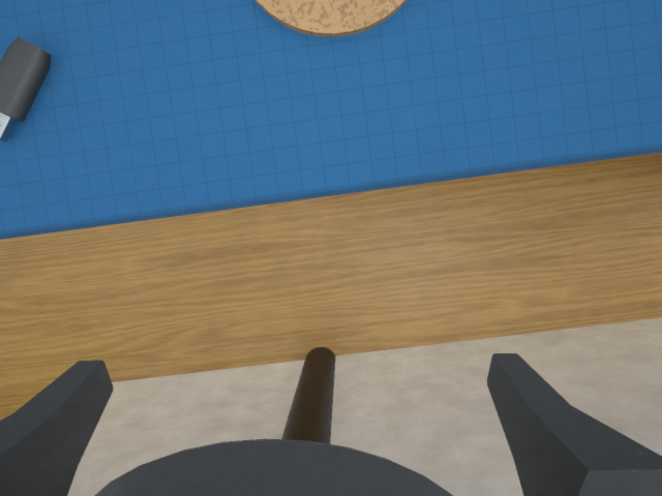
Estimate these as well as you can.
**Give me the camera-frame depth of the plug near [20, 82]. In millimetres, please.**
188mm.

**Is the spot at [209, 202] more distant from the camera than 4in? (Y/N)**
Y.

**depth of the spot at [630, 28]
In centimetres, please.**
18.8cm.

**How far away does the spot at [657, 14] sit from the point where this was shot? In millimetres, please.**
188mm.

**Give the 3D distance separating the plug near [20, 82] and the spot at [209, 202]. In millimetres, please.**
99mm.

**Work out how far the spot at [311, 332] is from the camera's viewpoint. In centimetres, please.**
113.6cm.

